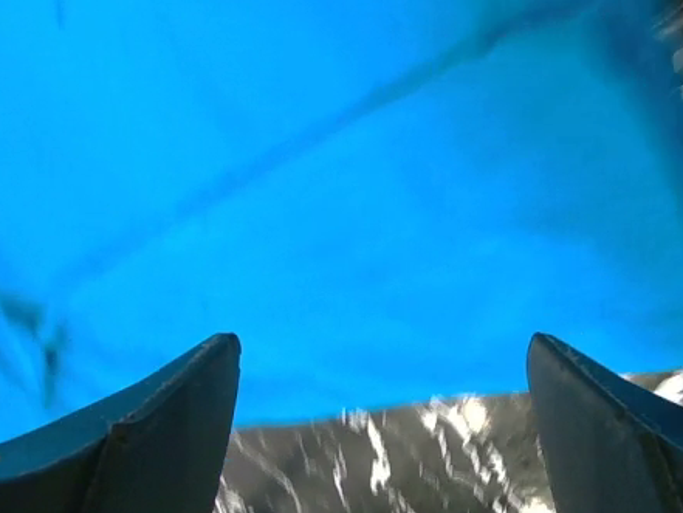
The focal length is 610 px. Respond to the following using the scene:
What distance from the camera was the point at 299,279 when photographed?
29.6 cm

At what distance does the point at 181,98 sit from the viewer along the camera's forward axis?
0.29m

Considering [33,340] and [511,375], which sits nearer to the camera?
[511,375]

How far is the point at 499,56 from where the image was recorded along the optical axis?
203 millimetres

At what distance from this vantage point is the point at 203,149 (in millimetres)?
295

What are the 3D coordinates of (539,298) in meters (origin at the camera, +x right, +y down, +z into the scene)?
(0.077, 0.016, 0.231)

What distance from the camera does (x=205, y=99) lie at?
28.2 centimetres

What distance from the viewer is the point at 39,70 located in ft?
1.10

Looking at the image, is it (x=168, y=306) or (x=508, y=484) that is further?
(x=168, y=306)

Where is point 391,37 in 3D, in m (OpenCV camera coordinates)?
(0.018, -0.080, 0.222)

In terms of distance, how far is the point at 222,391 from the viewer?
133 mm

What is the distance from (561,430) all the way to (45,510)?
0.295ft

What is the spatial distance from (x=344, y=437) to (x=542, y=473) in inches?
4.34

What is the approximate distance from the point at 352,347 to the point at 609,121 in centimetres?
15.9

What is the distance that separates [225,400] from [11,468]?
66 mm

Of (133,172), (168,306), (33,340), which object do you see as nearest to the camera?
(133,172)

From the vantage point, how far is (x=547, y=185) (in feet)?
0.69

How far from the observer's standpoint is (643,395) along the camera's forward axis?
3.79 inches

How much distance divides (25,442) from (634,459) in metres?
0.09

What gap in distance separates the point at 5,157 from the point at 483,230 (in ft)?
1.01

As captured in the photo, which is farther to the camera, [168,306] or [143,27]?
[168,306]

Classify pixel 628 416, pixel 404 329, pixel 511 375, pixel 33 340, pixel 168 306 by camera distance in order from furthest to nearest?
pixel 33 340 > pixel 168 306 > pixel 404 329 > pixel 511 375 > pixel 628 416

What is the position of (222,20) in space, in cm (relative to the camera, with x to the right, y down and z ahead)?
(-5.0, -9.9, 25.9)
